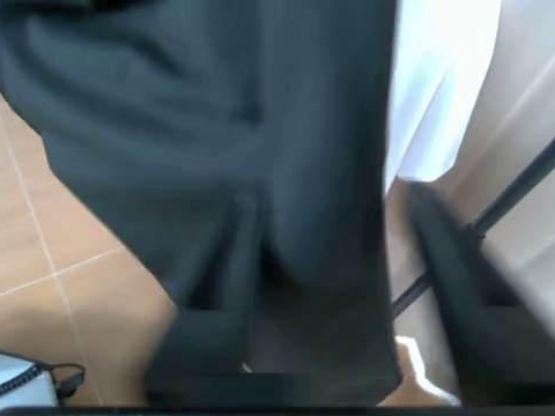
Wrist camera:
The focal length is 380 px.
the surface at (1,254) observed depth (metres) ... 1.147
spatial distance the surface at (31,391) to the surface at (458,34) (metres) ... 0.965
the surface at (117,269) depth from viewpoint (metres) ... 1.186
distance from camera to the surface at (14,274) (metres) ... 1.117
the surface at (37,165) depth from viewpoint (metres) ... 1.358
